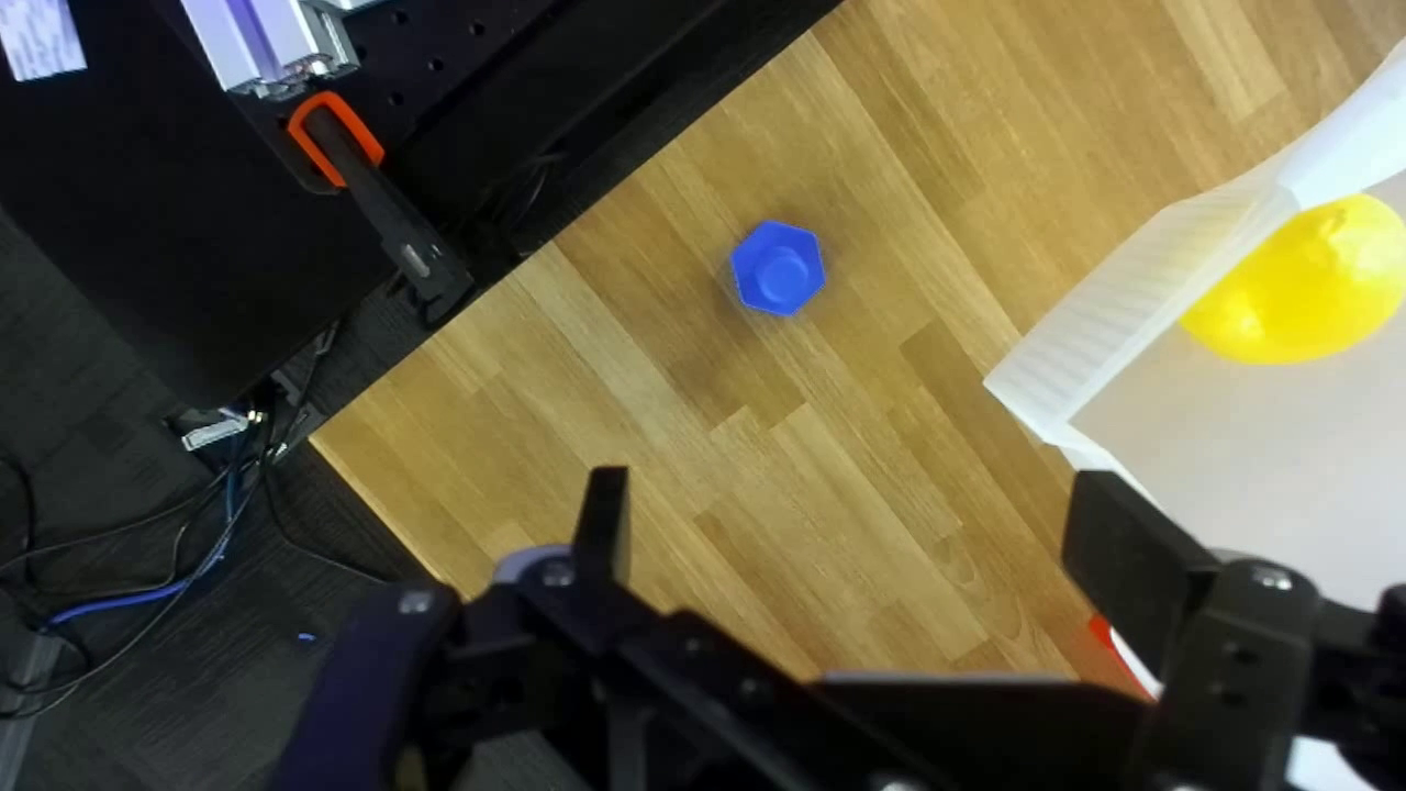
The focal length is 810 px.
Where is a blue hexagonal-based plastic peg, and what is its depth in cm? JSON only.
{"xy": [778, 270], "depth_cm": 36.9}
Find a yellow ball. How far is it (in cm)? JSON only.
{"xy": [1310, 292], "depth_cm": 23.2}
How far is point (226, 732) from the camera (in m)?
1.411
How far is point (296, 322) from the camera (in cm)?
43.1
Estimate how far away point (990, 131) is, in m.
0.402
